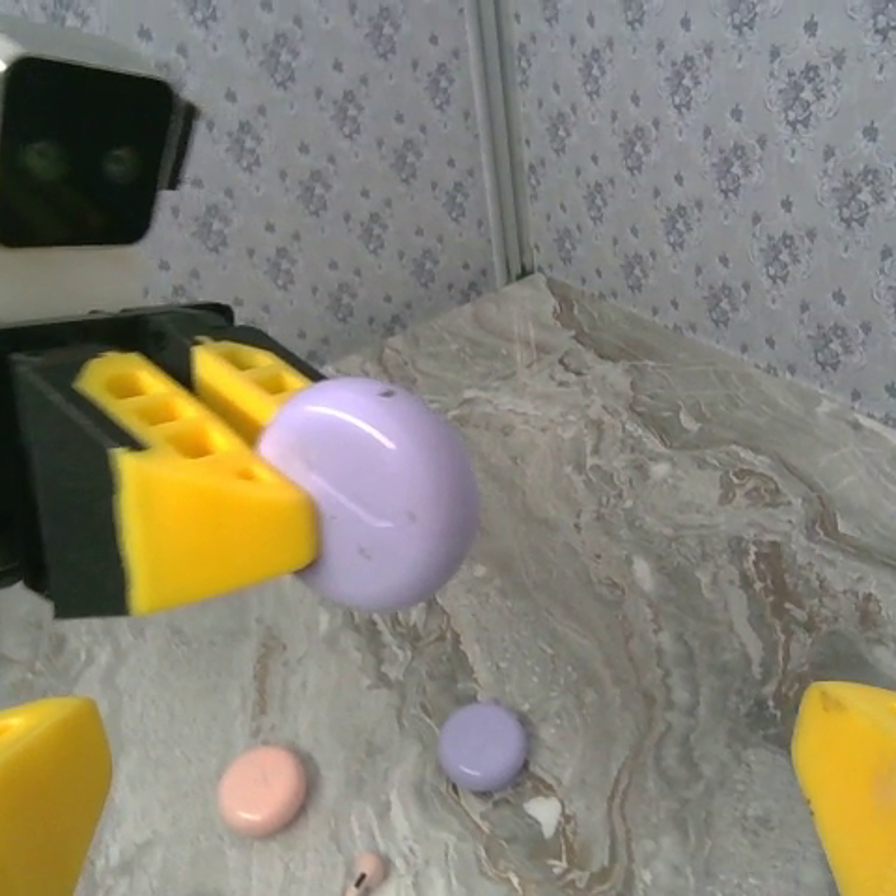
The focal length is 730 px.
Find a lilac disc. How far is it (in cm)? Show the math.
Location: (482, 742)
Edge pixels: (437, 747), (529, 747)
Span in the image = 529 - 437 = 92 px
Actual span: about 5.0 cm
Depth = focal length * actual span / span in the image = 730 * 5.0 / 92 = 39.7 cm
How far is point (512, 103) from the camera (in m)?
0.830
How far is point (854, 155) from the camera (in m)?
0.536
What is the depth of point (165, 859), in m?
0.395
